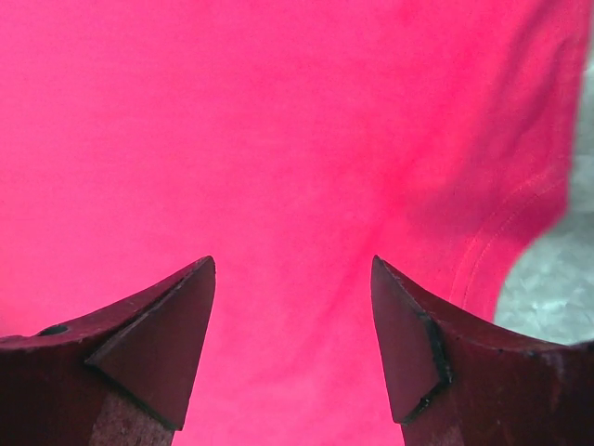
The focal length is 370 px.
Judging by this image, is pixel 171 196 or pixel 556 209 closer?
pixel 556 209

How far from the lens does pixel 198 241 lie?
252 millimetres

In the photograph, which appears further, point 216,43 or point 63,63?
point 63,63

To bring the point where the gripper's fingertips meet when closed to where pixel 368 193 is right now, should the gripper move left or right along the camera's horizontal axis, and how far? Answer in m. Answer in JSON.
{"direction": "right", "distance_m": 0.042}

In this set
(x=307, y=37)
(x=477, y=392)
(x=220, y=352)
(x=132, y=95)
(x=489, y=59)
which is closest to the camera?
(x=477, y=392)

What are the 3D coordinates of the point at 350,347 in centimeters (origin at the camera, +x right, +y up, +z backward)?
(3.0, -8.4, -24.2)

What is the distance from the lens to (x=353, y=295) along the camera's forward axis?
23.1 cm

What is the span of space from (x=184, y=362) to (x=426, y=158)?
154mm

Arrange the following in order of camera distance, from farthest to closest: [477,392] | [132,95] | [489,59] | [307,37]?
[132,95]
[307,37]
[489,59]
[477,392]

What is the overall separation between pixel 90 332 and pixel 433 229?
17.8 centimetres

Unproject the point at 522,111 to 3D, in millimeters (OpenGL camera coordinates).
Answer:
(107, 54, -178)

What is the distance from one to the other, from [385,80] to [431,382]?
160 mm

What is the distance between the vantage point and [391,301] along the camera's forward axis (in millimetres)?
113

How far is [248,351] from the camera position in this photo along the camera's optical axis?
266 mm

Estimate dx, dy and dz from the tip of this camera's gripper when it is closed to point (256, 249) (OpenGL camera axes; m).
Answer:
(-0.026, 0.000, -0.092)

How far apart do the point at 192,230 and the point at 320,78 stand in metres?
0.131

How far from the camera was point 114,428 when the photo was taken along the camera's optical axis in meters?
0.076

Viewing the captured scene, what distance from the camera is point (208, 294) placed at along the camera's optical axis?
0.139 metres

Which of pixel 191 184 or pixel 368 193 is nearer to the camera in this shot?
pixel 368 193

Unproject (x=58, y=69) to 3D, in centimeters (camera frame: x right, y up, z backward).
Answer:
(-16.8, 10.4, -24.6)

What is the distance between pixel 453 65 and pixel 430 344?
15.5cm

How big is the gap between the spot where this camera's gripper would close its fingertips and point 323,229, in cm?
7.9

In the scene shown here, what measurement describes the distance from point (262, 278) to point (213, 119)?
0.107m

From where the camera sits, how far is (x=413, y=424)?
0.292 feet

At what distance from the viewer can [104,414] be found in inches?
2.76

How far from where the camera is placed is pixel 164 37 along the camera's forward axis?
8.65 inches

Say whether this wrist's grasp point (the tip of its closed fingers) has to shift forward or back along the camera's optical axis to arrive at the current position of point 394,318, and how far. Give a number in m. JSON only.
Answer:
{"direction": "back", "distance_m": 0.042}
